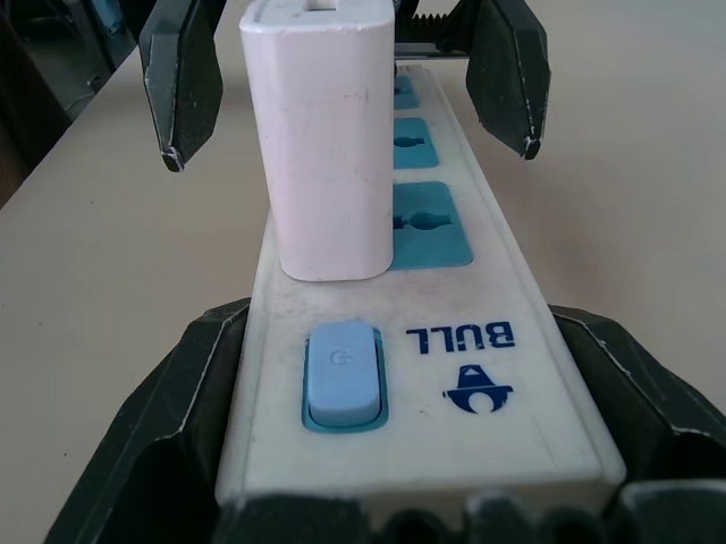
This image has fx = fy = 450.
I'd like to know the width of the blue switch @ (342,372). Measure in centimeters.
1.1 cm
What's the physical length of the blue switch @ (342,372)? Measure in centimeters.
1.7 cm
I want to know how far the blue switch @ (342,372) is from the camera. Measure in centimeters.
6.9 cm
